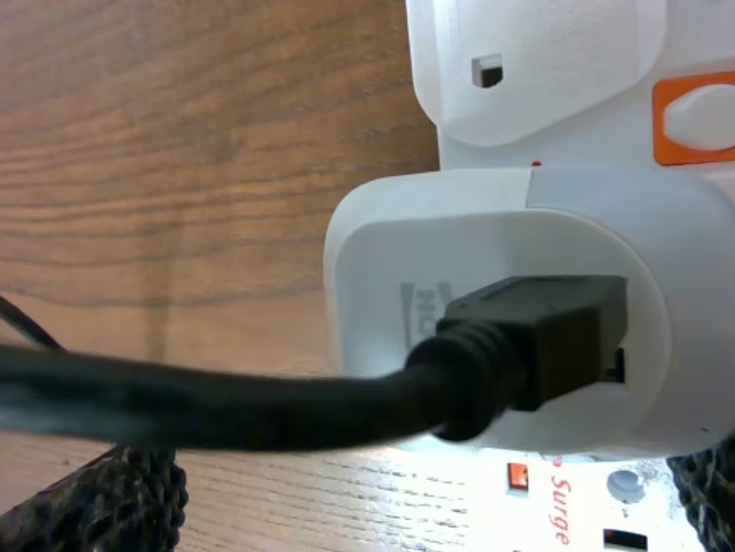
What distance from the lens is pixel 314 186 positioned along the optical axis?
0.510ft

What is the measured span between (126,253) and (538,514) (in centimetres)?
17.1

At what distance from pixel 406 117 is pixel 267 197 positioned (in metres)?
0.05

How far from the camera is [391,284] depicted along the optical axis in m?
0.08

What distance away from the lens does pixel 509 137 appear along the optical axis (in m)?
0.10

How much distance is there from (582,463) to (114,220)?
18.4 cm

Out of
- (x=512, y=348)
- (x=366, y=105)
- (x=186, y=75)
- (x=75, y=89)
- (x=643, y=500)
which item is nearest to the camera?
(x=512, y=348)

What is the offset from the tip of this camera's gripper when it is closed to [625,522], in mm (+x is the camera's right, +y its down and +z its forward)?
(47, 18, 6)

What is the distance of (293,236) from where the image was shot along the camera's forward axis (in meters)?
0.16

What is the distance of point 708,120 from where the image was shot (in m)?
0.08

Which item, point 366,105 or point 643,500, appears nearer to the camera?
point 643,500

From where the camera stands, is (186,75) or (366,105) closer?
(366,105)

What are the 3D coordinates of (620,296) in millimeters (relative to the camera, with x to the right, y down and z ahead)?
(31, 2, 58)

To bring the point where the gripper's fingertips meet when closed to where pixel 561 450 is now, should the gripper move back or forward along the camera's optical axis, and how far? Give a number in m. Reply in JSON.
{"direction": "back", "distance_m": 0.025}

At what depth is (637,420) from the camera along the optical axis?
0.06 meters

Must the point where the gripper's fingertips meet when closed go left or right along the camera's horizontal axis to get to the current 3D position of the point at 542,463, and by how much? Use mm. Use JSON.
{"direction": "right", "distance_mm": 31}

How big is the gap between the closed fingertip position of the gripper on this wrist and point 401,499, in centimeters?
7.4

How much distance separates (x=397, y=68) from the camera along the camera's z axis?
5.39 inches

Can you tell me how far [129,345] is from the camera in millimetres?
208

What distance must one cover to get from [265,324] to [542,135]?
114mm

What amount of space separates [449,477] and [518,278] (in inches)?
4.05

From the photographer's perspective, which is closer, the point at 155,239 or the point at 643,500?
the point at 643,500

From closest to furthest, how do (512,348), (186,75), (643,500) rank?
(512,348), (643,500), (186,75)

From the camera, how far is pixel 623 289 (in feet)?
0.20

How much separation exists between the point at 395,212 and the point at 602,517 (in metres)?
0.08

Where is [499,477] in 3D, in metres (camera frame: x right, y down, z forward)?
(0.031, 0.046, 0.112)

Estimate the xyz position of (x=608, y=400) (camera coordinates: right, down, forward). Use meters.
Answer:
(0.033, 0.017, 0.065)
